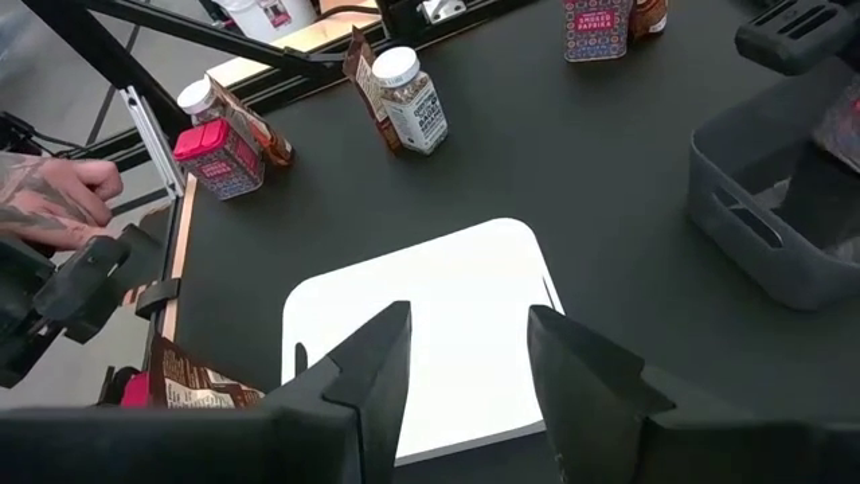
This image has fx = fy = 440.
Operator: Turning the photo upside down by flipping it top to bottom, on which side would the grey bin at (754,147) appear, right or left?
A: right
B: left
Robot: A
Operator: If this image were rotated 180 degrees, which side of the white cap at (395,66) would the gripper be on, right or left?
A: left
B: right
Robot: A
